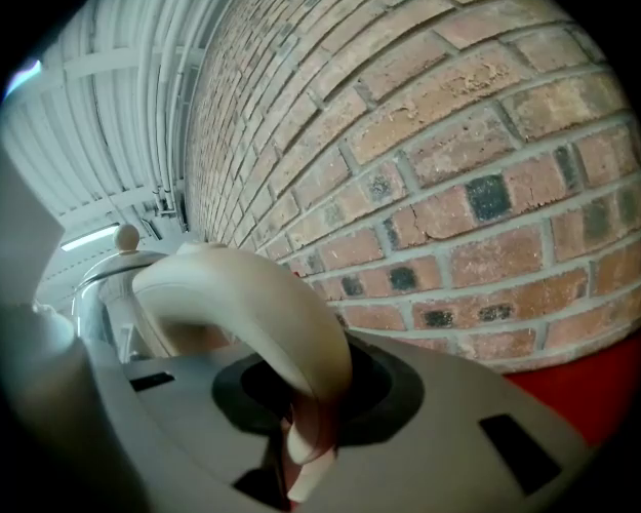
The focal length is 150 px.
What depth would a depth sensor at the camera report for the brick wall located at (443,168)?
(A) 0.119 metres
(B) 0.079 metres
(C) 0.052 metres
A
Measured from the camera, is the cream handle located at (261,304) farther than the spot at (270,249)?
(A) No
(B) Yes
A
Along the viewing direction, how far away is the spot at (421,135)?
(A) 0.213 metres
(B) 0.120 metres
B
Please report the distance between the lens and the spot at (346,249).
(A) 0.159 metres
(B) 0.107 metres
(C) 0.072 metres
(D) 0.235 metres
D
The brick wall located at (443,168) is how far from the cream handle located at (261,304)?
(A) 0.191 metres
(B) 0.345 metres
A
